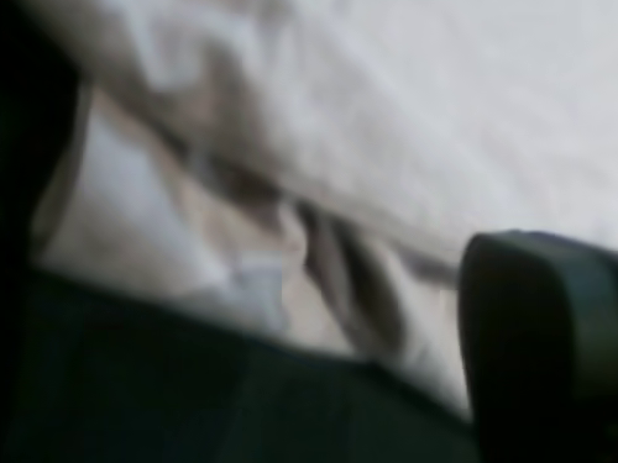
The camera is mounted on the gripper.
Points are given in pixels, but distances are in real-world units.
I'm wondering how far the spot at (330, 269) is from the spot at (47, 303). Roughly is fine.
around 6 centimetres
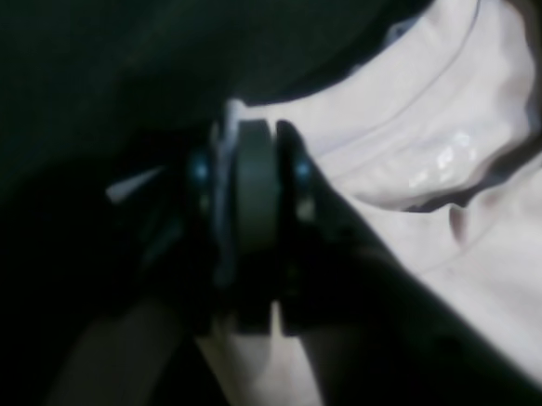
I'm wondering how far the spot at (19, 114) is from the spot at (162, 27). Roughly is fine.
around 5 centimetres
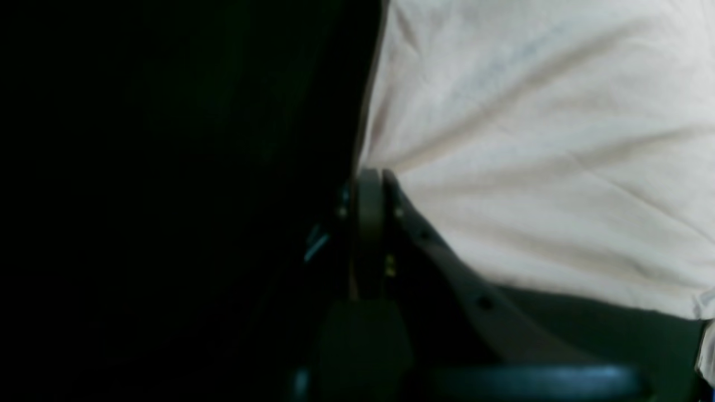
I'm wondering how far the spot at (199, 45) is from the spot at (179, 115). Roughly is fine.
around 3 centimetres
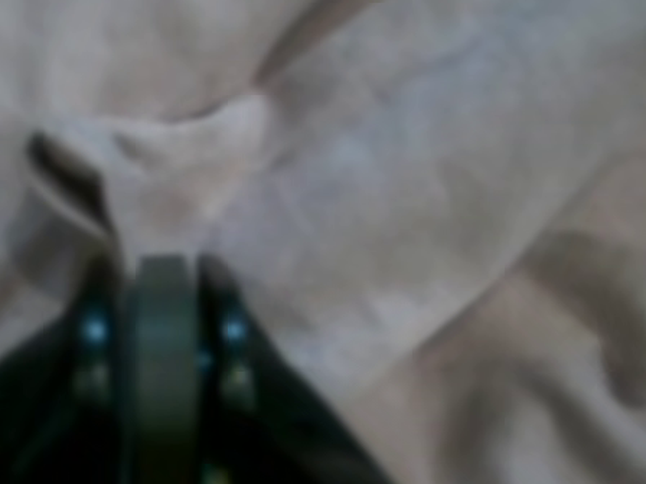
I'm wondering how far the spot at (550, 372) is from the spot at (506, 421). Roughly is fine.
around 1 centimetre
